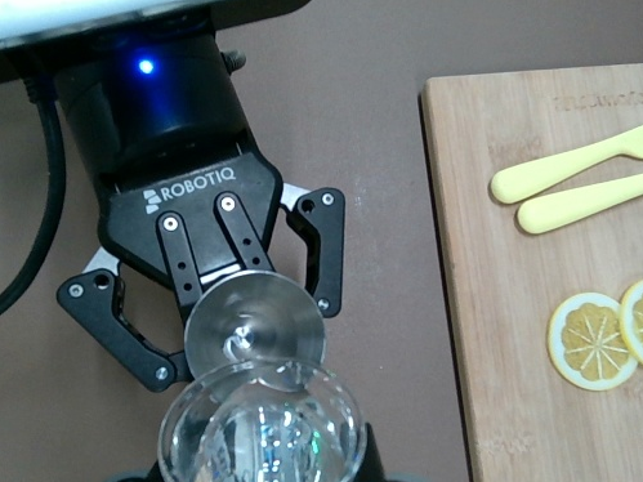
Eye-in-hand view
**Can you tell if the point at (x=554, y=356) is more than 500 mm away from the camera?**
no

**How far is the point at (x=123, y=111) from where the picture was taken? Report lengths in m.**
I'd say 0.167 m.

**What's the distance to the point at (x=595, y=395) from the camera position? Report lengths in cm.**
Looks like 29.9 cm.

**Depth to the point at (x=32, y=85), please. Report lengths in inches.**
The point at (x=32, y=85) sits about 6.3 in away.

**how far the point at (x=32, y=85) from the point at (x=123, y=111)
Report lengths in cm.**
2.8 cm or so.

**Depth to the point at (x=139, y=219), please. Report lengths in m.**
0.180 m, roughly.

